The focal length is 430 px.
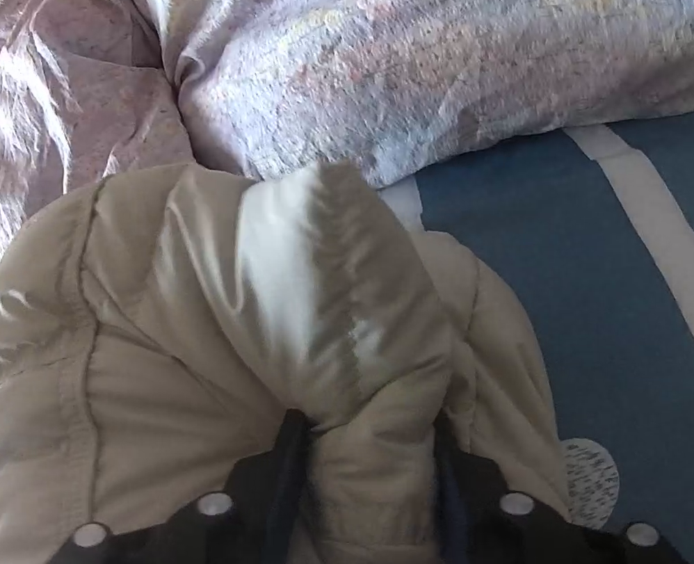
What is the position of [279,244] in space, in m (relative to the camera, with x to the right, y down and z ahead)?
(-0.017, -0.010, 0.107)

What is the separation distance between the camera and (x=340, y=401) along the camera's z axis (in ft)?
0.328

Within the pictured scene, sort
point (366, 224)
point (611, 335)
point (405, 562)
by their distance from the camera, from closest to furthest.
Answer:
point (405, 562), point (366, 224), point (611, 335)

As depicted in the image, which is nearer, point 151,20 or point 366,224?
point 366,224

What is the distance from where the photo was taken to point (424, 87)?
206 millimetres

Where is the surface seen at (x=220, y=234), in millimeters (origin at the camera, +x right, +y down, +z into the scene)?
(-37, -14, 121)

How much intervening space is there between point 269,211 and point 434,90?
0.140 m

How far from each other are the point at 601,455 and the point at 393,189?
0.199 m

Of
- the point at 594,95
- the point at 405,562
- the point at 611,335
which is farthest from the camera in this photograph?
the point at 594,95

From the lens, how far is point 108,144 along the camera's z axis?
0.894ft

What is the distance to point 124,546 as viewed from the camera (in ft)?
0.203

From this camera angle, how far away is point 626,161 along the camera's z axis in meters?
0.191

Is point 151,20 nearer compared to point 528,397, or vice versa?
point 528,397

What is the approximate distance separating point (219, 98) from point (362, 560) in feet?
0.882

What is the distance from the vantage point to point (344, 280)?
102 mm

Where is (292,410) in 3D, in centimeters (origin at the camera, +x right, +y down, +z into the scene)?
(-1.4, 3.3, 10.7)

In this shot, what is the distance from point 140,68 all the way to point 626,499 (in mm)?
391

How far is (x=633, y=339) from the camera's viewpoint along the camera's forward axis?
0.142 metres

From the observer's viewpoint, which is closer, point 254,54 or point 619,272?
point 619,272

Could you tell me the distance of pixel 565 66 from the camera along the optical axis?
0.587 feet

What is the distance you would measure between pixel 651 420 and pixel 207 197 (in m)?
0.173

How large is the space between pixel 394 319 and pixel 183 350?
0.065m

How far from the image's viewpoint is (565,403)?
5.65 inches
